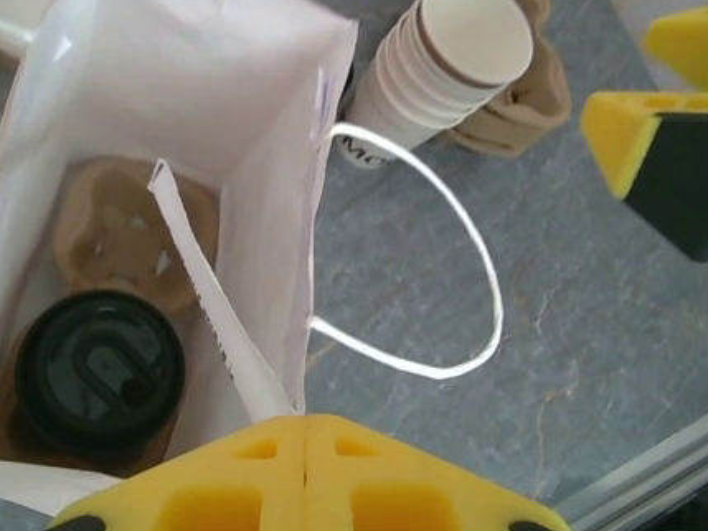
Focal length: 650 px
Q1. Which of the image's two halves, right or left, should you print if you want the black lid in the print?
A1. Left.

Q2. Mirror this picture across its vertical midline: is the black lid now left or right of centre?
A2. Right.

